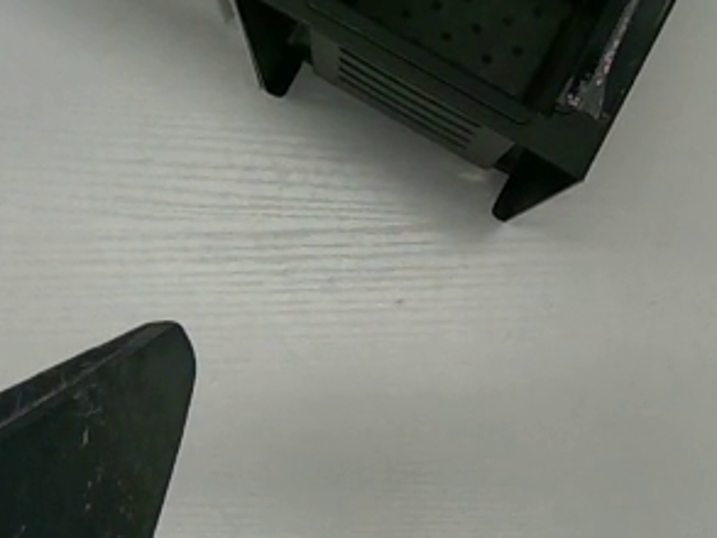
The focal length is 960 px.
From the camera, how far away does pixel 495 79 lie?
0.36 meters

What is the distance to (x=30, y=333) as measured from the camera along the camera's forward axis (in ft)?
1.23

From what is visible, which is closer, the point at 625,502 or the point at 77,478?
the point at 77,478

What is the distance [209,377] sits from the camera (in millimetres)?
374

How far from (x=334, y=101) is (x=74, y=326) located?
0.13 m

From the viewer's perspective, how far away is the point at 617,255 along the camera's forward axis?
1.240 ft

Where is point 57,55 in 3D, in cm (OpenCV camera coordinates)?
(-11.3, -8.2, 38.0)

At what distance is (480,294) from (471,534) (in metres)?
0.09

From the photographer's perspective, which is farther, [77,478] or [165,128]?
[165,128]

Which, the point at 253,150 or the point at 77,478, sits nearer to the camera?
the point at 77,478

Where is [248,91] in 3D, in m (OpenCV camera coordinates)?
(-0.042, -0.069, 0.380)

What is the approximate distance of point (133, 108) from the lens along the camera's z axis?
379 mm

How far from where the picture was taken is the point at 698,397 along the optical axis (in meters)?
0.38

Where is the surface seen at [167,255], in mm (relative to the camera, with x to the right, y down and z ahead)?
(-71, -5, 377)

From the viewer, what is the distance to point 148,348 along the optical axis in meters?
0.14

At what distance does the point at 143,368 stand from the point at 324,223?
242 mm

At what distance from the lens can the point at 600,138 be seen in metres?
0.25

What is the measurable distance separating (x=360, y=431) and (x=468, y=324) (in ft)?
0.19

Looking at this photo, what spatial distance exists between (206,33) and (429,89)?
0.502ft

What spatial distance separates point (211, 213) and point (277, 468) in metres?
0.10

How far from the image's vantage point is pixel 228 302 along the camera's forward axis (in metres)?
0.38
